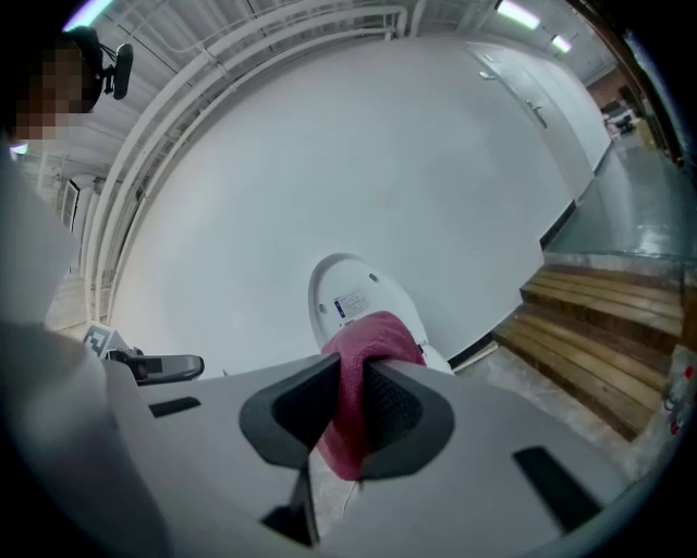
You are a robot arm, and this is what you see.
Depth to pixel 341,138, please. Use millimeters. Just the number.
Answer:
783
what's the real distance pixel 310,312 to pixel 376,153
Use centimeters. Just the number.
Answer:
90.3
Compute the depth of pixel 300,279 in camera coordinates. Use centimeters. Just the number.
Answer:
88.6
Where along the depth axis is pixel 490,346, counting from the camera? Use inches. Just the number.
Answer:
32.5
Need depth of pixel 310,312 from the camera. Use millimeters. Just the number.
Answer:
689
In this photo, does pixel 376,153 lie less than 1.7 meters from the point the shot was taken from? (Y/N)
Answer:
Y.
